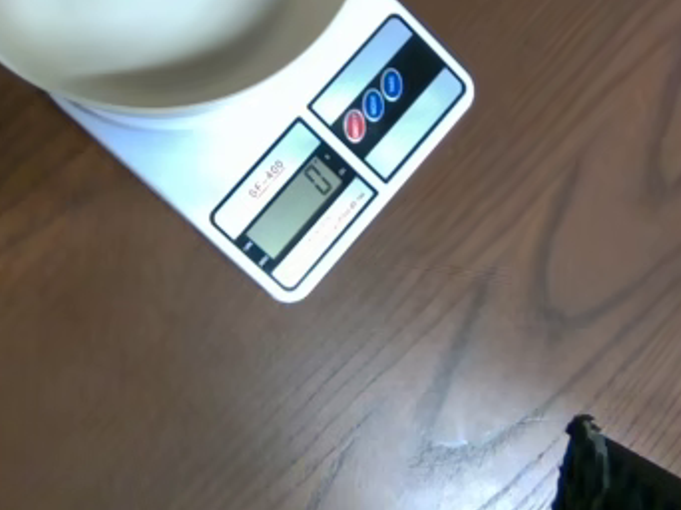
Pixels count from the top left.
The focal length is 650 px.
the white scale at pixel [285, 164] lateral side relative to the gripper = right
end effector to the white scale axial (cm) = 23
